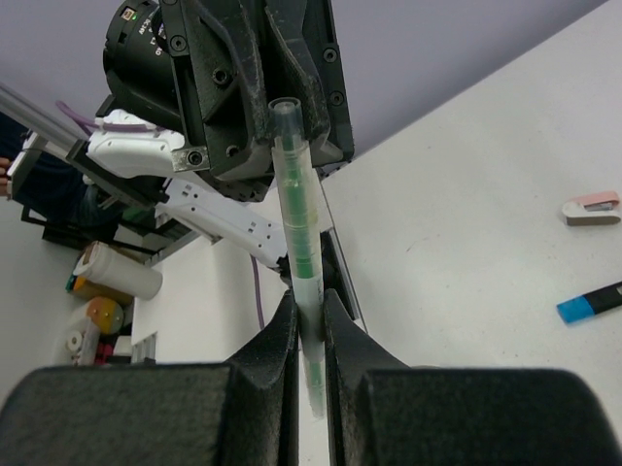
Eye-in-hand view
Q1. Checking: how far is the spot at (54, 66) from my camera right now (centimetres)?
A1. Approximately 61.2 centimetres.

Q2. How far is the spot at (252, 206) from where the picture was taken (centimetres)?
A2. Maybe 91.7 centimetres.

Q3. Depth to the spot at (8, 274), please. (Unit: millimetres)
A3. The depth is 2223 millimetres.

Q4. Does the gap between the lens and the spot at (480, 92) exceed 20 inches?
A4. yes

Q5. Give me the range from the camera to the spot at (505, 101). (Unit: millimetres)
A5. Depth: 681 millimetres.

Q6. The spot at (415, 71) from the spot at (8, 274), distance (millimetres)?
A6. Roughly 2557 millimetres in a straight line.

